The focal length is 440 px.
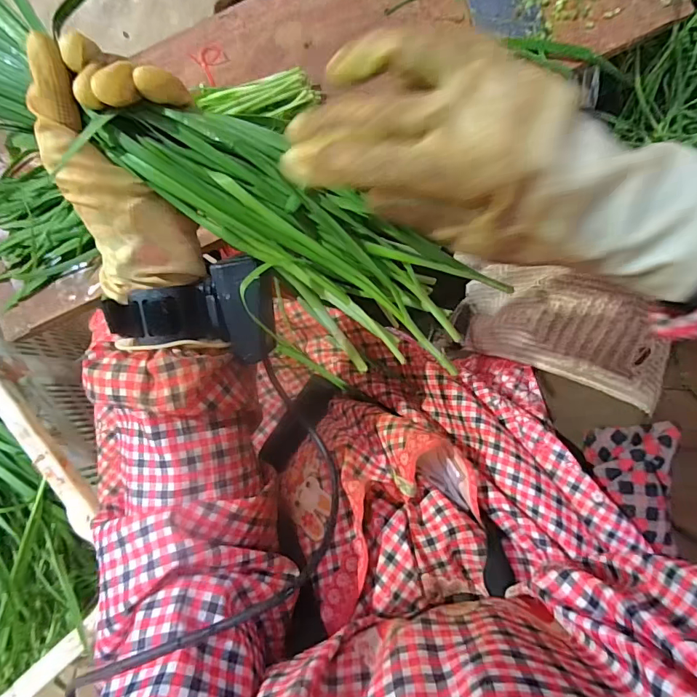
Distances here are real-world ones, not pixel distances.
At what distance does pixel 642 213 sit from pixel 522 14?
1.629ft

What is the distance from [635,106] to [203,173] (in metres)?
0.668

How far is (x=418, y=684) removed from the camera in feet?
0.619

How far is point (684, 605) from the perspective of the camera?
0.221 m

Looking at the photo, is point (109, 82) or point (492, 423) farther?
point (492, 423)

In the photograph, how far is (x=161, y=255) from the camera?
0.894 feet

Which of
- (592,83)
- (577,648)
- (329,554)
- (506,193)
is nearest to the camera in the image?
(506,193)

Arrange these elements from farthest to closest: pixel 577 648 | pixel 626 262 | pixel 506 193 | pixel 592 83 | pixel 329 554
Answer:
pixel 592 83
pixel 329 554
pixel 577 648
pixel 626 262
pixel 506 193

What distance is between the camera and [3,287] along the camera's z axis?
1.746 ft

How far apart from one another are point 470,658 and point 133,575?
178mm

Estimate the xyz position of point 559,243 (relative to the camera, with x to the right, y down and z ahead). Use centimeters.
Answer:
(9.2, -4.6, 19.2)

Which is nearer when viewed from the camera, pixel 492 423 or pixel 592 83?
pixel 492 423

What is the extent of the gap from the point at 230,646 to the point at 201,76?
1.983ft

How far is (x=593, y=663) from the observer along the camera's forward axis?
8.14 inches

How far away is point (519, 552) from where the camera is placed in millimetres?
346

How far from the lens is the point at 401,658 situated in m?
0.204

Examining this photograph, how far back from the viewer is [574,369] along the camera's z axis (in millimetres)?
395

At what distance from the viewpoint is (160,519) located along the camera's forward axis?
250 mm

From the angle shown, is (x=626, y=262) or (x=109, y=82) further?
(x=109, y=82)

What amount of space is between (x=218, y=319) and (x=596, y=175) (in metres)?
0.221

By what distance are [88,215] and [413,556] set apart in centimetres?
31.6

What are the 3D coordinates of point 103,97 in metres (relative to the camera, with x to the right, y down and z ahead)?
(-0.126, -0.130, 0.225)

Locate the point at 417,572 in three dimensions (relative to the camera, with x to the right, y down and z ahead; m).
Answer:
(0.051, 0.165, 0.330)
